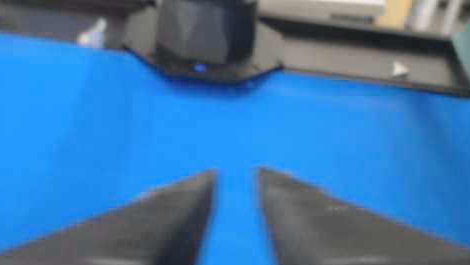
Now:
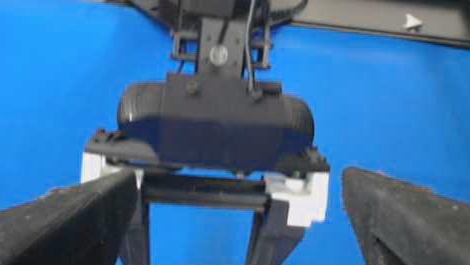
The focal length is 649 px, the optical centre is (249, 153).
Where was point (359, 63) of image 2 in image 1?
[348, 109]
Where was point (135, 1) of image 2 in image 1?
[132, 47]
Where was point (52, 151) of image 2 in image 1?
[49, 190]
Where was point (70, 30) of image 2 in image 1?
[68, 74]
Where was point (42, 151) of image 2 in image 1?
[39, 190]
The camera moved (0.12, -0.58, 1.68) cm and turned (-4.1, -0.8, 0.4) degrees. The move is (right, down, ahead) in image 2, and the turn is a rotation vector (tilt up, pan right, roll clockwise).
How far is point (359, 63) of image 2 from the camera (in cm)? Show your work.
Same point in image 1: (348, 109)
Lens distortion: small
Corrected for the turn = (348, 109) rotated by (4.1, 0.8, -0.4) degrees = (358, 61)
Parallax in y = 61 − 63 = -2 px, too small to triangulate
Depth by eye ≈ 75.0 cm
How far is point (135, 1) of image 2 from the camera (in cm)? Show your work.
Same point in image 1: (132, 47)
Lens distortion: small
Corrected for the turn = (132, 47) rotated by (4.1, 0.8, -0.4) degrees = (139, 0)
Parallax in x = 139 − 135 = 4 px, too small to triangulate
Depth by eye ≈ 75.6 cm
